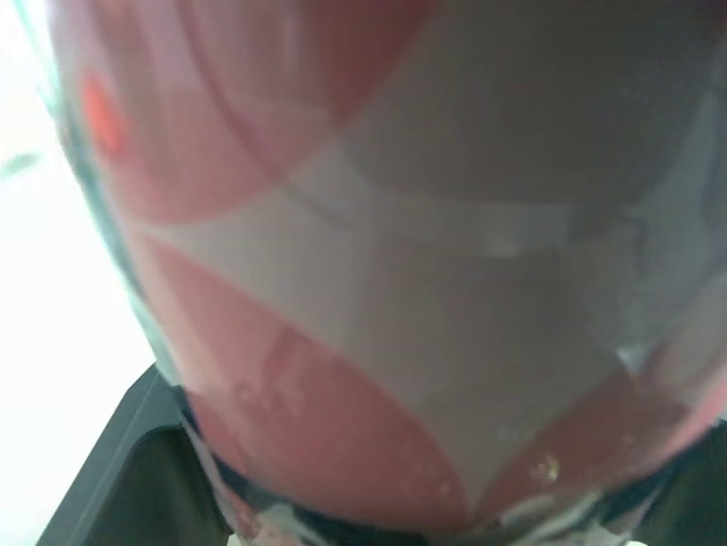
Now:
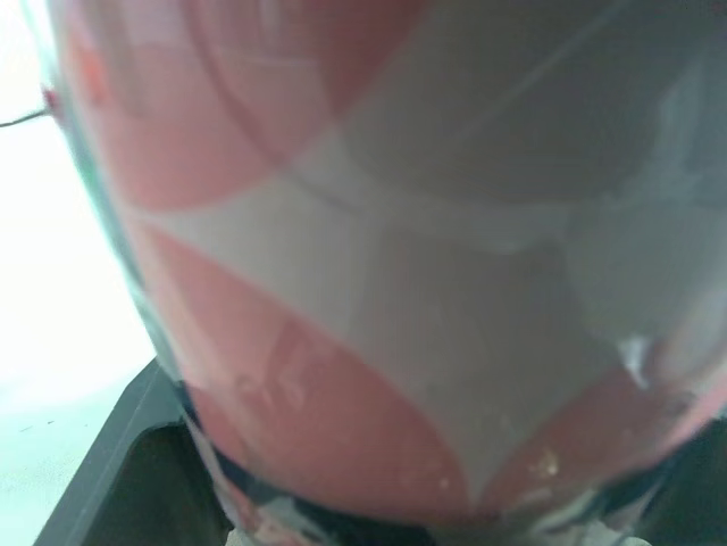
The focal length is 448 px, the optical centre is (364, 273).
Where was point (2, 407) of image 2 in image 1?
[17, 456]
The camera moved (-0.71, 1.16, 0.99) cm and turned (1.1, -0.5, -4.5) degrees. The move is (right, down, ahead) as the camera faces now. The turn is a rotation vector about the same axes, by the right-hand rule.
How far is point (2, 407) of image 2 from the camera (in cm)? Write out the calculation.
In image 1: (17, 456)
Lens distortion: small
Corrected for the turn = (17, 456) rotated by (-1.1, 0.5, 4.5) degrees = (7, 437)
Disparity in y = 437 − 407 = 30 px
Pixels from centre = 437 − 273 = 164 px
Depth = (focal length × move down − pixels from centre × move ahead) ÷ disparity = (448 × 1.16 − 164 × 0.99) ÷ 30 = (519.68 − 162.36) ÷ 30 = 357.32 ÷ 30 = 11.9 cm
